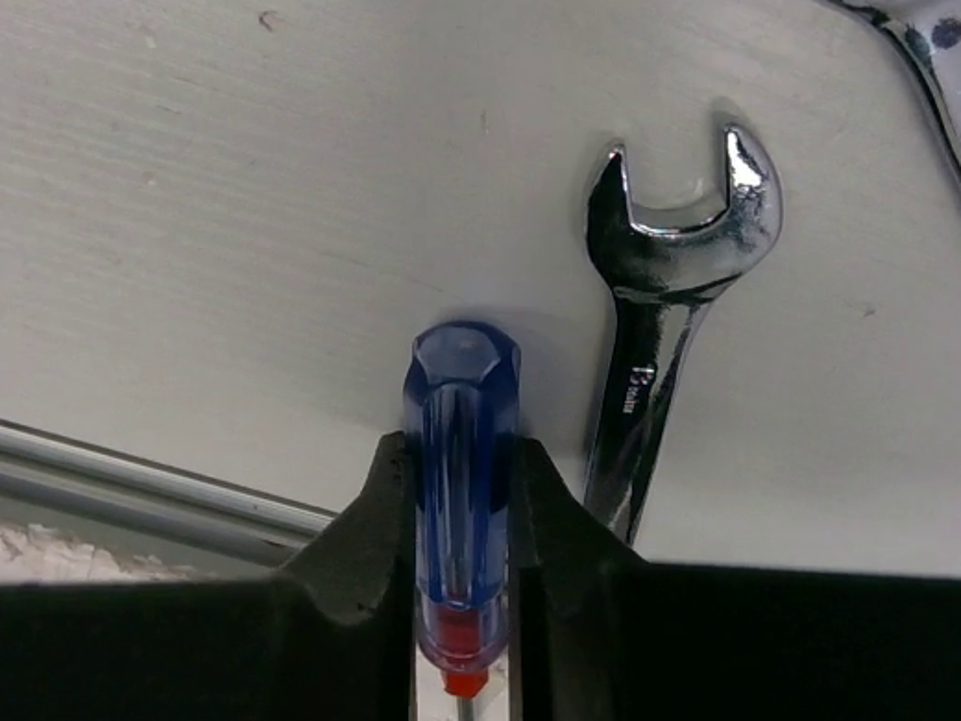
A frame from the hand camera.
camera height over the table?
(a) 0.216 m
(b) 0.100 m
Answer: b
